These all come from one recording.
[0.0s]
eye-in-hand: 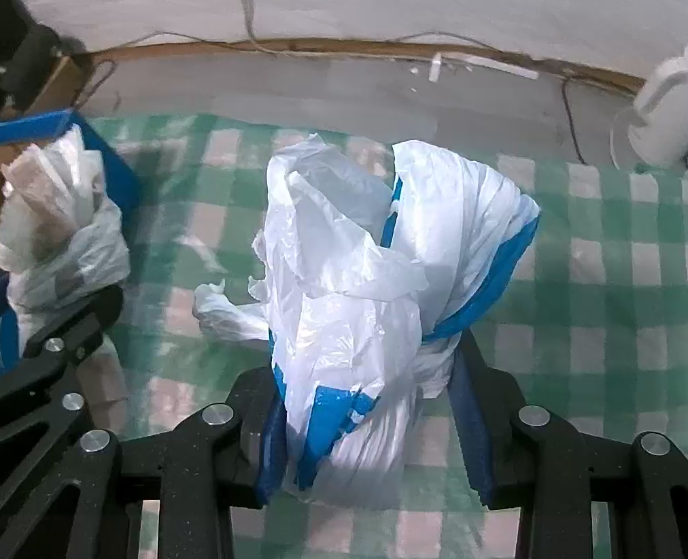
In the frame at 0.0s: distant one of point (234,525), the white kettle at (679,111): The white kettle at (679,111).
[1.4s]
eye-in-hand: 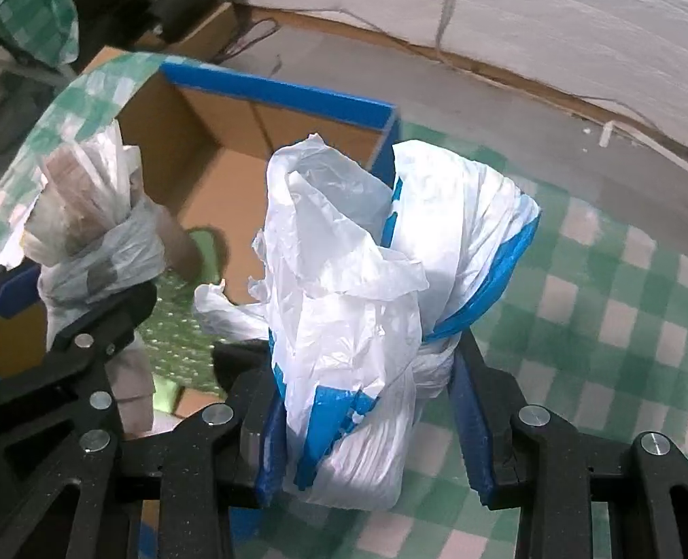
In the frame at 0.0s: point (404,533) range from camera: 0.251m.
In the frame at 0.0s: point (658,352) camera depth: 0.261m.
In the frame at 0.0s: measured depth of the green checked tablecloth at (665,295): 0.270m.
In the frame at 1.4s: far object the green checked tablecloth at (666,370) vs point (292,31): Point (292,31).
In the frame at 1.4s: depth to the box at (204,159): 0.399m.
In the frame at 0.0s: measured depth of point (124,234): 0.337m.
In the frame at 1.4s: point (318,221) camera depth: 0.092m.
